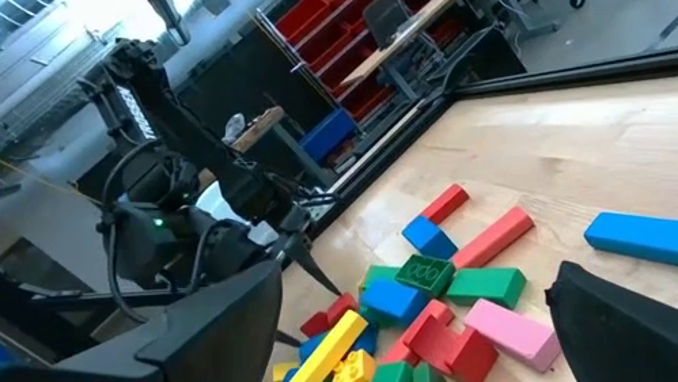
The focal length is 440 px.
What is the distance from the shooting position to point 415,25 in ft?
10.70

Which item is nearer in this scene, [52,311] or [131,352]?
[131,352]

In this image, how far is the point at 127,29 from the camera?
13.945 ft

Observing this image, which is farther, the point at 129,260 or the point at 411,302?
the point at 129,260

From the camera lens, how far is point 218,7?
4.59 m

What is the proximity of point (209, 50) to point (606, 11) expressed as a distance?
3594mm

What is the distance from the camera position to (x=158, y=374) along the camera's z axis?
0.188ft

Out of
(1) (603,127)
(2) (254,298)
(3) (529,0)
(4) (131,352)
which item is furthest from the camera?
(3) (529,0)

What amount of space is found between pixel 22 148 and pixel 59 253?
1.09 metres

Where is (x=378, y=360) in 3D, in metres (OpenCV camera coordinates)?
(0.035, 0.148, 0.378)

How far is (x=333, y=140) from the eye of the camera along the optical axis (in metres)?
3.70

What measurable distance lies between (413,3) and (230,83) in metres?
2.02

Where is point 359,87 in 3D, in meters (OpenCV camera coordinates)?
(0.191, -0.913, 3.930)

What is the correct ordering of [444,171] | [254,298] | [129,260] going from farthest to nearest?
[444,171]
[129,260]
[254,298]

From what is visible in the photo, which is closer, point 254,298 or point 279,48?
point 254,298

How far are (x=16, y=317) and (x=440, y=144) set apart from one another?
67.4cm

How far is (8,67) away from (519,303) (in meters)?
4.85

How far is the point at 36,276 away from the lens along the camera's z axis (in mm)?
4776

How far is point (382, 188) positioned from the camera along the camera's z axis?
71.6 cm

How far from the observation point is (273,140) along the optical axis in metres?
3.24

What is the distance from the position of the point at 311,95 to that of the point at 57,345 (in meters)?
4.06

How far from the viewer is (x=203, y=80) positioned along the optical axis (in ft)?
14.77

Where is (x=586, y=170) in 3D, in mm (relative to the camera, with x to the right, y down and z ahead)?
(216, -18, 364)
